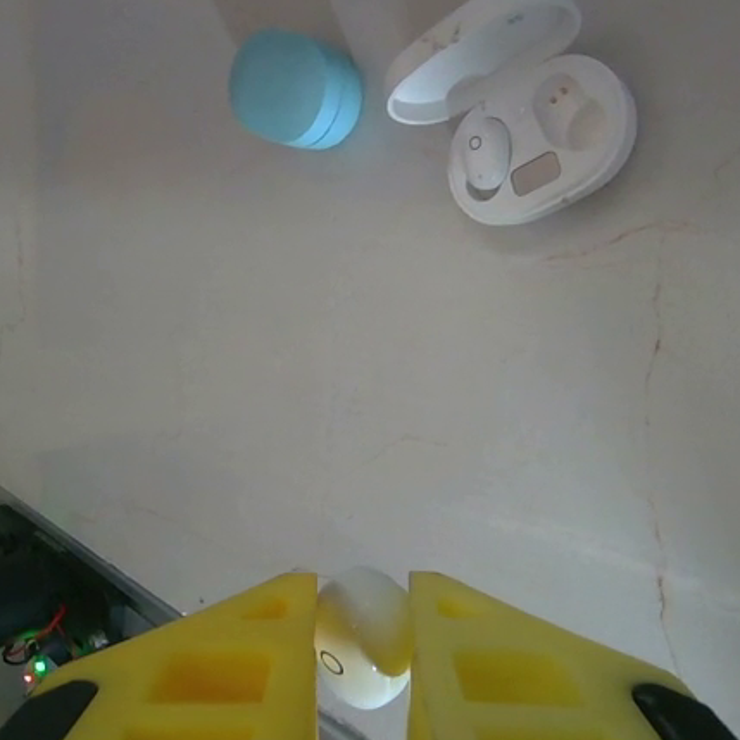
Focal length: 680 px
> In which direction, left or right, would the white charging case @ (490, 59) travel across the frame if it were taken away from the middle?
right
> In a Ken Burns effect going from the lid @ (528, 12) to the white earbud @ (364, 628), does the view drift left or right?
left
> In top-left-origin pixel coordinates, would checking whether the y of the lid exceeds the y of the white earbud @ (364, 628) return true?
no
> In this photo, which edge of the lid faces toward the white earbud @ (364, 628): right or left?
left
